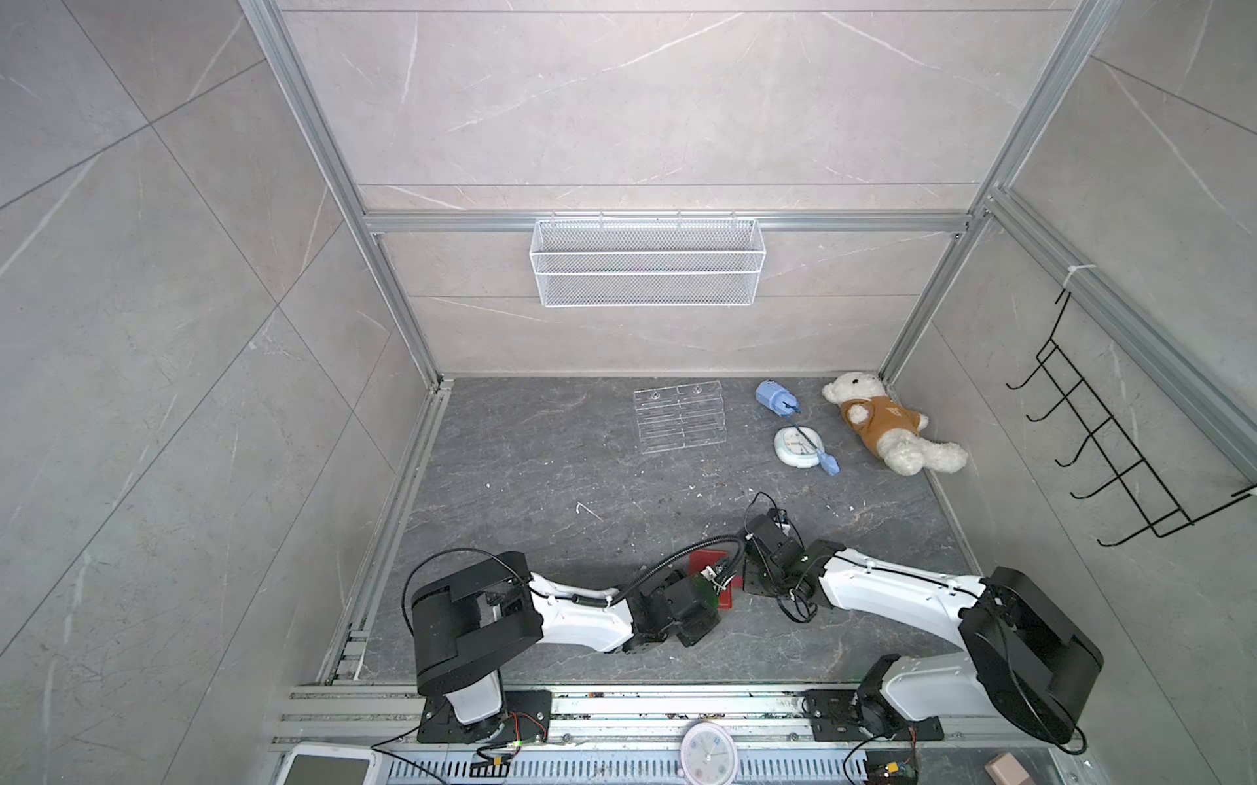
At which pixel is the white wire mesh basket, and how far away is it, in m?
(574, 271), 0.956 m
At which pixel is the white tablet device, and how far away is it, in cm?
(315, 763), 67.4 cm
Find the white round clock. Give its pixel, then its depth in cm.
(709, 752), 70.2 cm
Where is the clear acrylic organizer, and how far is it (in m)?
(686, 415), 1.101 m
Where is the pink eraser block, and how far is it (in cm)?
(1003, 768), 68.8 cm
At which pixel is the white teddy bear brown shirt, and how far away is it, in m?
(895, 434), 1.011 m
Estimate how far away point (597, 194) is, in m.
0.909
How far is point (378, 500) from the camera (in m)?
1.034
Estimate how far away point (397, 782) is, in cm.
70.3
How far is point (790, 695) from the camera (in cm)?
78.3
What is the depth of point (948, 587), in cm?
49.3
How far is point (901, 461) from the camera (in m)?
0.931
